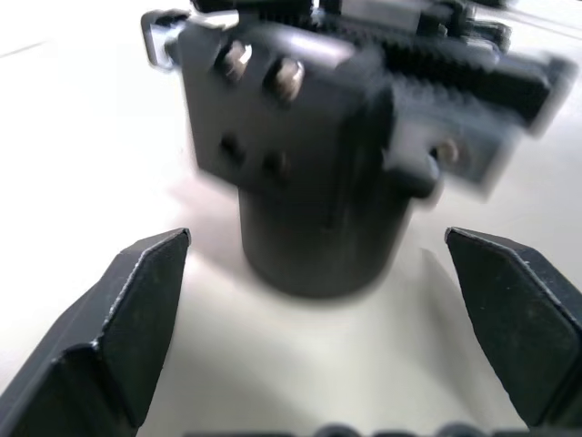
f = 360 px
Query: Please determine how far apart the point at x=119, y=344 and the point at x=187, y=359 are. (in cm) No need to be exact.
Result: Best guess: 3 cm.
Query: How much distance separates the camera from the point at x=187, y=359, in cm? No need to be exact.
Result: Approximately 9 cm.
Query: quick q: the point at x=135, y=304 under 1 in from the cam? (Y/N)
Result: N
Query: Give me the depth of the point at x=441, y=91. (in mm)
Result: Somewhere near 65 mm.
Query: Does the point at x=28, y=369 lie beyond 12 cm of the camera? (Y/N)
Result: N
